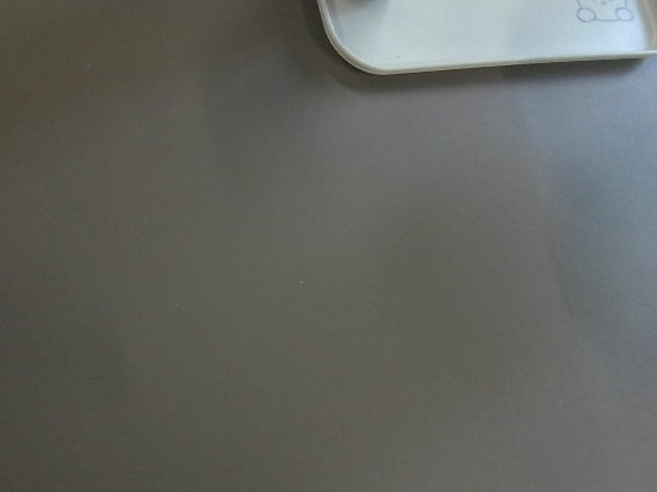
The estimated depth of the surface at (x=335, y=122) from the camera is 345 mm.
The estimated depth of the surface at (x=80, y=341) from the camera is 270 mm.
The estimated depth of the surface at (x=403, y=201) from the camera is 349 mm.
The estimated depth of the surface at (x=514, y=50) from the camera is 404 mm.
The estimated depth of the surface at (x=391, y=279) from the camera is 334 mm.
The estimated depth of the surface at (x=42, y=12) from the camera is 300 mm.
